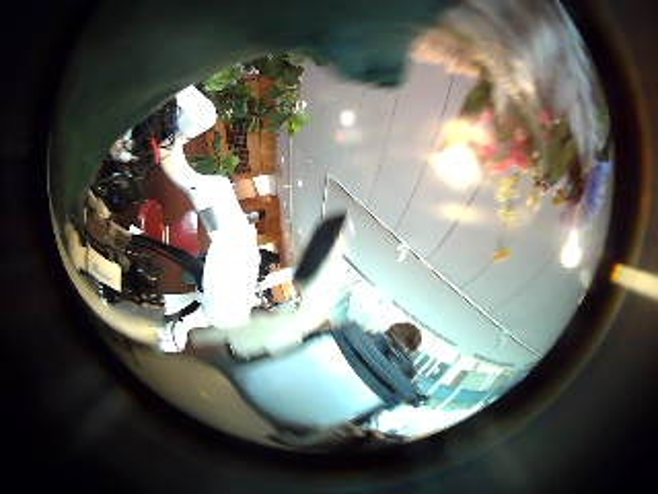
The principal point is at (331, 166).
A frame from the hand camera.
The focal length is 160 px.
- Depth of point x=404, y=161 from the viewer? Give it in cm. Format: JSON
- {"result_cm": 164.1}
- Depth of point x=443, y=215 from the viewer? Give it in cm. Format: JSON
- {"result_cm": 128.0}
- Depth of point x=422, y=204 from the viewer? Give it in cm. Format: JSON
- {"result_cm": 148.6}
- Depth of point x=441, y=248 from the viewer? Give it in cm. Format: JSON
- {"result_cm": 129.9}
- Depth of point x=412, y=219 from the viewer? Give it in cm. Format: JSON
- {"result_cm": 161.3}
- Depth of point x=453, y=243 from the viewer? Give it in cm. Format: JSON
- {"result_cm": 118.5}
